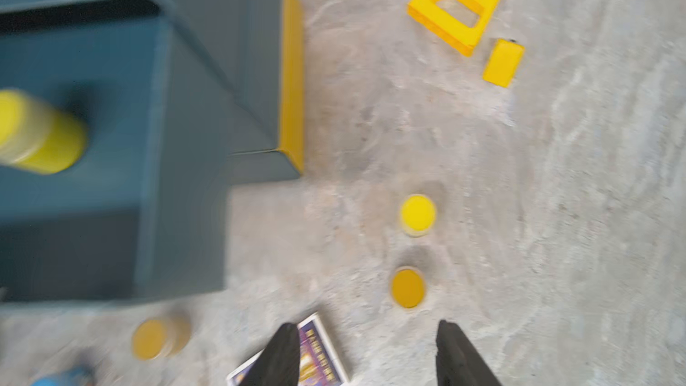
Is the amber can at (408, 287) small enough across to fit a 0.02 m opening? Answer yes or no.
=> no
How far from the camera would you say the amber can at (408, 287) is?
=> about 0.269 m
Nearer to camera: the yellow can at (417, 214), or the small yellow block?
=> the yellow can
